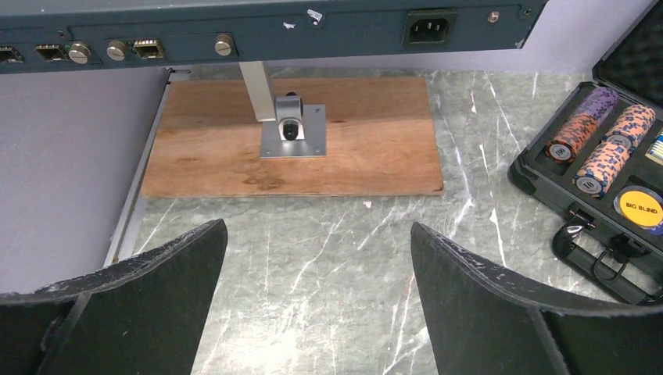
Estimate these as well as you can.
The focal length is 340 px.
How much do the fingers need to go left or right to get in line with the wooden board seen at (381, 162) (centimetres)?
right 7.9 centimetres
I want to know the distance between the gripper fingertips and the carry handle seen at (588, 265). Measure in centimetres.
43.3 centimetres
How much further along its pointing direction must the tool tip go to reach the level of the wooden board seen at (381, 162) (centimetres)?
27.0 centimetres
